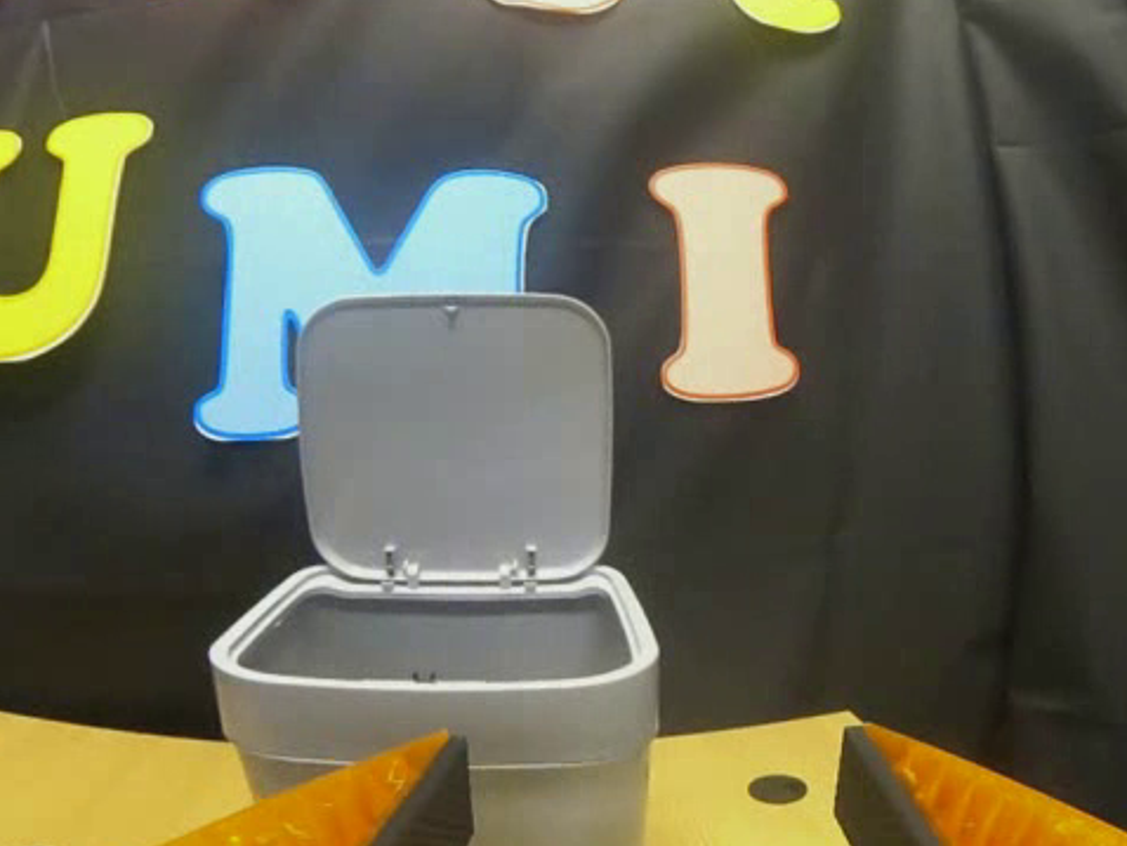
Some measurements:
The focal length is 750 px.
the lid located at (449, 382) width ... 198 millimeters
